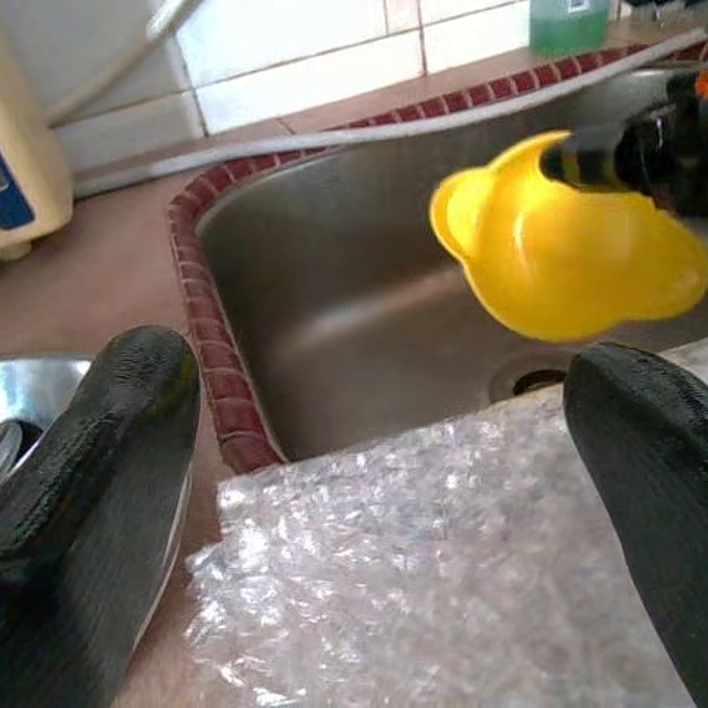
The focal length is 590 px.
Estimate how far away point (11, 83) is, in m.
0.30
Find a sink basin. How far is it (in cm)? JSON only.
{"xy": [366, 338], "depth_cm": 47.5}
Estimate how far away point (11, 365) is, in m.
0.21
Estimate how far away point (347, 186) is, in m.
0.43
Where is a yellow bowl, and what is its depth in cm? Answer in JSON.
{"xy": [562, 261], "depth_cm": 29.7}
